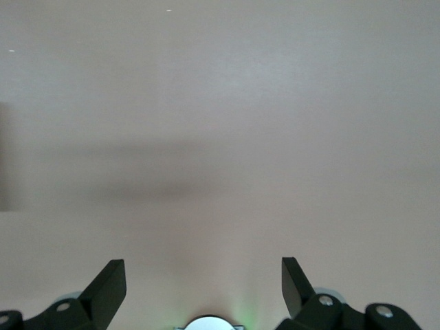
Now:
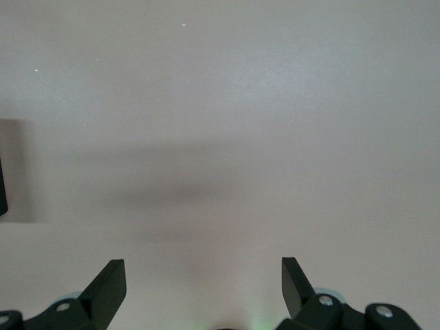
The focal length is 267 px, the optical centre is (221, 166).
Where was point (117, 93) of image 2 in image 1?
[100, 78]
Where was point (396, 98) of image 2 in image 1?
[373, 91]
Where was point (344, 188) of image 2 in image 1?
[324, 176]
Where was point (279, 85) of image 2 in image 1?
[263, 75]
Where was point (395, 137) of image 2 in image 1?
[371, 128]
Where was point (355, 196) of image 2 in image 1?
[333, 184]
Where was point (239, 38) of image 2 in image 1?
[224, 27]
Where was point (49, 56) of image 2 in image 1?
[25, 36]
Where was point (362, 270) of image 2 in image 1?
[339, 255]
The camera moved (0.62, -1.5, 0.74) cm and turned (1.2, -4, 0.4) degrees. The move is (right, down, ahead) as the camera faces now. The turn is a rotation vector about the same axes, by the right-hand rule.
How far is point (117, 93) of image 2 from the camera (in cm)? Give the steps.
Match in image 1: (100, 78)
Lens distortion: small
Corrected for the turn = (100, 78) rotated by (-1.2, 4, -0.4) degrees = (122, 87)
Parallax in y = 87 − 93 = -6 px, too small to triangulate
Depth by eye ≈ 58.0 cm
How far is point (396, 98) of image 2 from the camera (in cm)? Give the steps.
Match in image 1: (373, 91)
Lens distortion: small
Corrected for the turn = (373, 91) rotated by (-1.2, 4, -0.4) degrees = (397, 93)
Parallax in y = 93 − 98 = -5 px, too small to triangulate
Depth by eye ≈ 55.4 cm
